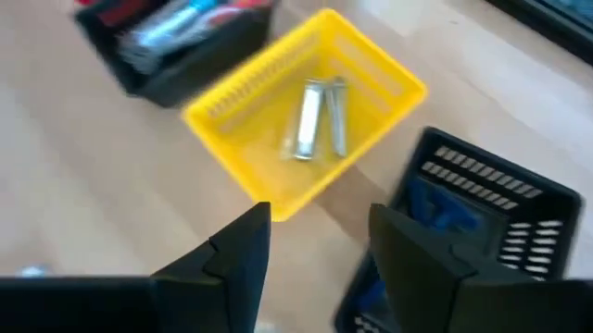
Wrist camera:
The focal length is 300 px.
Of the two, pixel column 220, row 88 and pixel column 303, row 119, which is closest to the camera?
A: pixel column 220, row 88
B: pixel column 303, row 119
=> A
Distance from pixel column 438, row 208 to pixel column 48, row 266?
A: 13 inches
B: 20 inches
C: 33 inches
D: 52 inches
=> A
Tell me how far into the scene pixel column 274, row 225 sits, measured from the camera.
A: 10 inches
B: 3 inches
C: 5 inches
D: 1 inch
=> A
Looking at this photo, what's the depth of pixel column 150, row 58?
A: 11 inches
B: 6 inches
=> A
